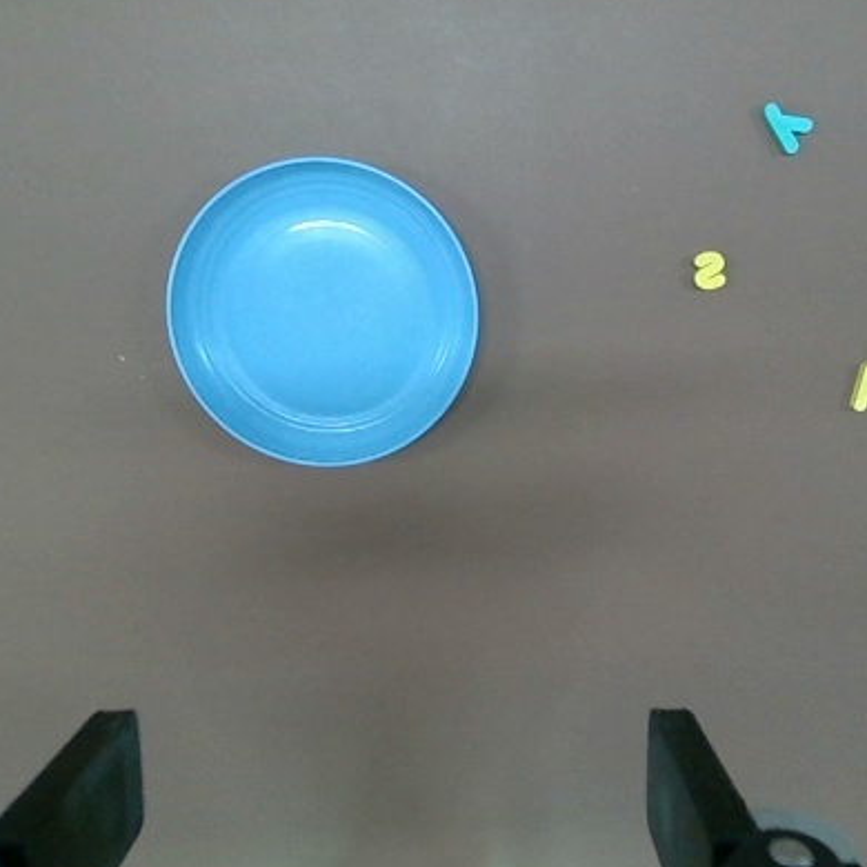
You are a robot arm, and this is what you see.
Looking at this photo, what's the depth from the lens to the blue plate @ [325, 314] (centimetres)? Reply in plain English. The distance from the camera to the blue plate @ [325, 314] is 56.4 cm.
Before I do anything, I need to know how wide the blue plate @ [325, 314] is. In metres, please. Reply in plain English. In reality, the blue plate @ [325, 314] is 0.198 m wide.
